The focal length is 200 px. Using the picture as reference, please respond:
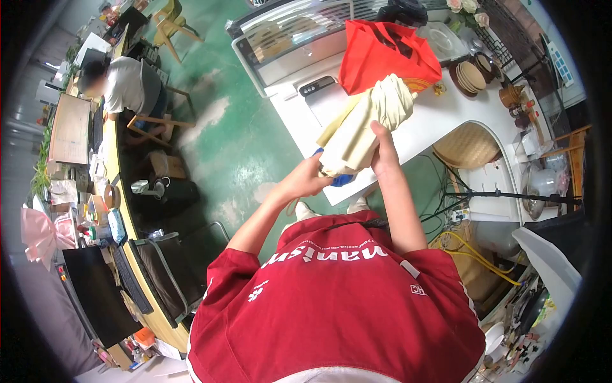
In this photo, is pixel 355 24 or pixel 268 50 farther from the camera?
pixel 268 50

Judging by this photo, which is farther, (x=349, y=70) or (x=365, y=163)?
(x=349, y=70)

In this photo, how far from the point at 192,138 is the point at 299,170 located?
143.2cm

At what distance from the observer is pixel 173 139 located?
1.397 m

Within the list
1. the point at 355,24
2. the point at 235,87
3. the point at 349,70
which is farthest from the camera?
the point at 235,87

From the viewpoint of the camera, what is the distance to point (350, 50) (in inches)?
18.11

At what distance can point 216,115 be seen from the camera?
55.19 inches

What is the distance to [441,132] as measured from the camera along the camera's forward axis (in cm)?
56.6

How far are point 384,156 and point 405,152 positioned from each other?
13.63 inches

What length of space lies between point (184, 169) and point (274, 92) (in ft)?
3.815

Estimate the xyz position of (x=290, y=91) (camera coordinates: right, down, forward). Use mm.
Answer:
(-31, -311, 638)

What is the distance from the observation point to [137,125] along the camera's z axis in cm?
101.1

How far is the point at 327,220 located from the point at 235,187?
1.042 m

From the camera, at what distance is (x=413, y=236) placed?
319mm

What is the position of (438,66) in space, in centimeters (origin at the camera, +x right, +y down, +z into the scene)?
(39.7, -32.4, 38.1)

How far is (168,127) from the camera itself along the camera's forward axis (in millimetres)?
1339

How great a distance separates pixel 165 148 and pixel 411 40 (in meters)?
1.716

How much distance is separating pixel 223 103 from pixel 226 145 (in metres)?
0.368

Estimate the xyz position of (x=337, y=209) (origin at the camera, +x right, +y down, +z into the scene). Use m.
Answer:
(0.253, 0.189, 1.275)

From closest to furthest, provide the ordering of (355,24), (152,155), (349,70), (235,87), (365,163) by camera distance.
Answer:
(365,163)
(355,24)
(349,70)
(152,155)
(235,87)

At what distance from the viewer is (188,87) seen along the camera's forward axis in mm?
1477

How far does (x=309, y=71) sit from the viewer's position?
0.657 meters
